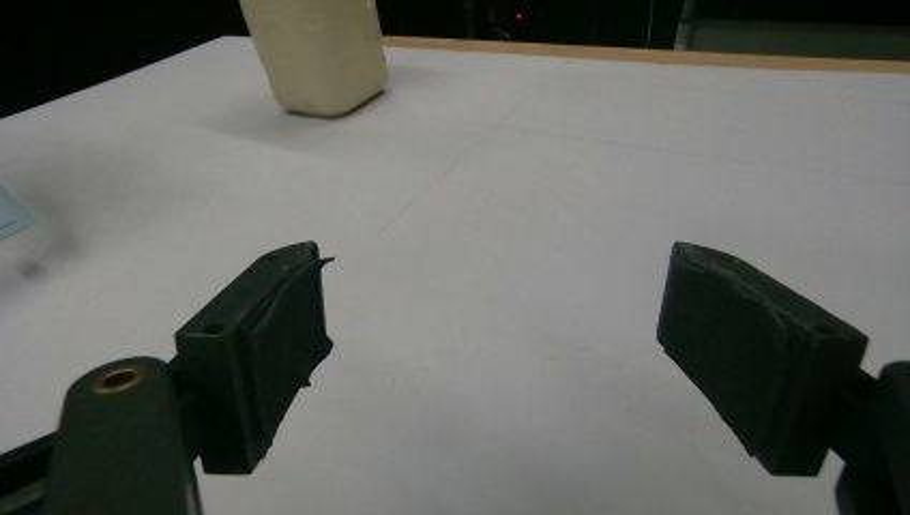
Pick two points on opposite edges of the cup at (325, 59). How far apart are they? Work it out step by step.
Actual span ≈ 9.7 cm
Edge pixels: (260, 59), (385, 59)
Span in the image = 385 - 260 = 125 px
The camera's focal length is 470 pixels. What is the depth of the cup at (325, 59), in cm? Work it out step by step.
Distance from the camera = focal length × actual span / span in the image = 470 × 9.7 / 125 = 36.5 cm
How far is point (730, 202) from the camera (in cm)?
23.2
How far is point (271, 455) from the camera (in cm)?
15.7
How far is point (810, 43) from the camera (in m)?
1.34
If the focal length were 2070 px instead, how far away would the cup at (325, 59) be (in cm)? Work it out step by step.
Distance from the camera = focal length × actual span / span in the image = 2070 × 9.7 / 125 = 160.6 cm
